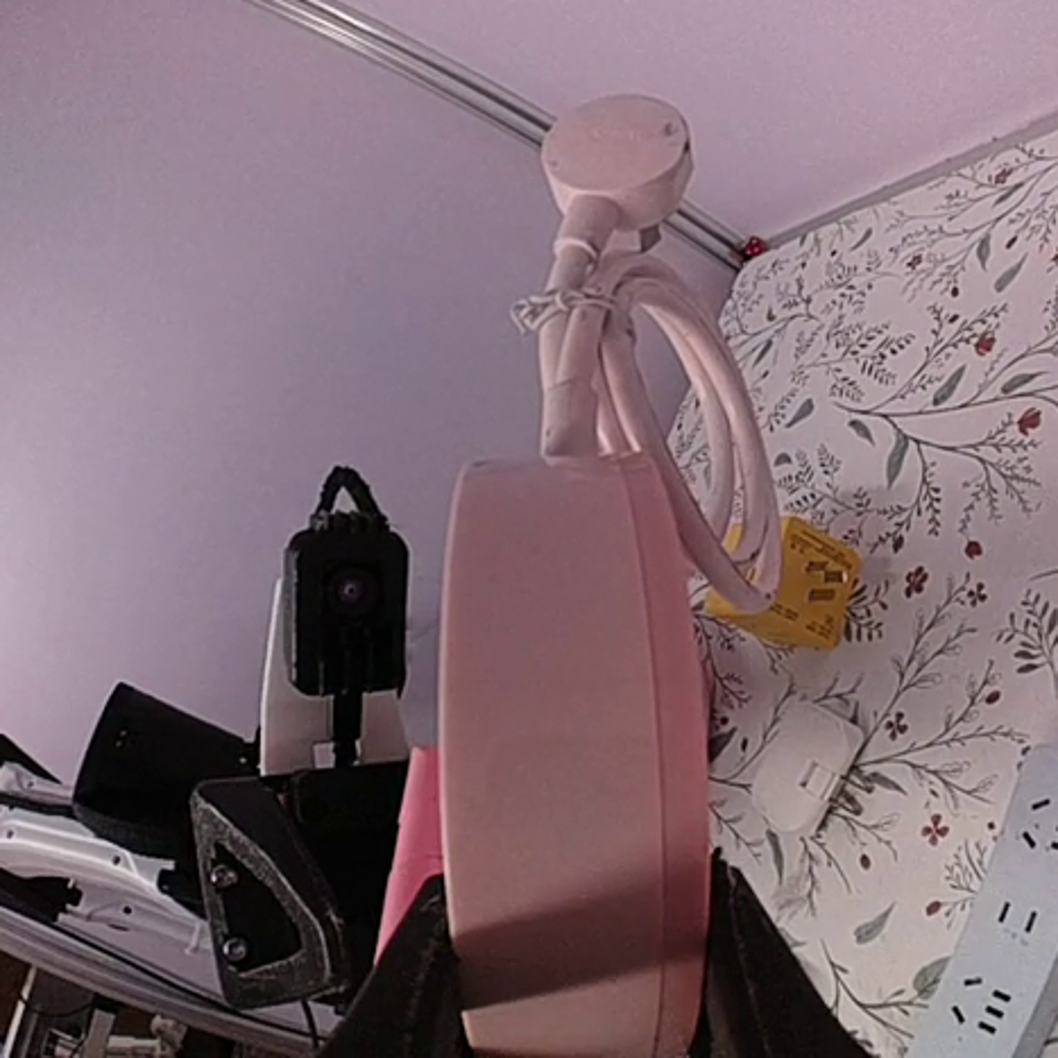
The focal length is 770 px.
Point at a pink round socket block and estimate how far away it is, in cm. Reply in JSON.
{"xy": [574, 696], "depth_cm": 8.1}
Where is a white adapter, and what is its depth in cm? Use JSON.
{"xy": [1011, 968], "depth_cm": 20.9}
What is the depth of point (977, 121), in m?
0.475
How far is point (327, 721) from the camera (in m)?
0.230
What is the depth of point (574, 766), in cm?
7.8
